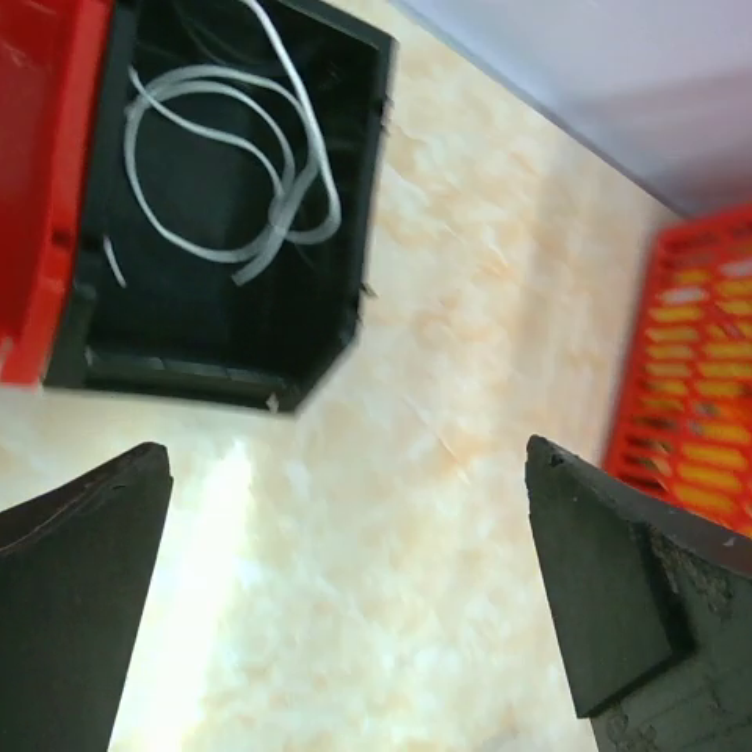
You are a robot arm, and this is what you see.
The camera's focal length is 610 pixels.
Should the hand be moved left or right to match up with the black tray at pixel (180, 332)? Left
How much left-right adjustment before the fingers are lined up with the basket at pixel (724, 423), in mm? Right 253 millimetres
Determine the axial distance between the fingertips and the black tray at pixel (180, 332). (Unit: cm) About 13.4 centimetres
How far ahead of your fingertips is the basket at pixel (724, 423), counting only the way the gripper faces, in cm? About 15.7 centimetres
